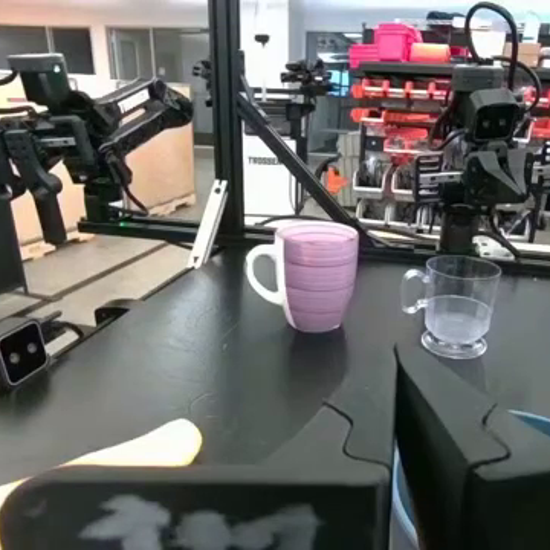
### From the wrist camera's view, if the gripper slides right, is it moving toward or away from the cup located at [454, 315]?
A: toward
B: away from
A

### A bar sliding in from the left side of the image would reach which one last, the small handle located at [268, 249] or the cup located at [454, 315]?
A: the cup
B: the small handle
A

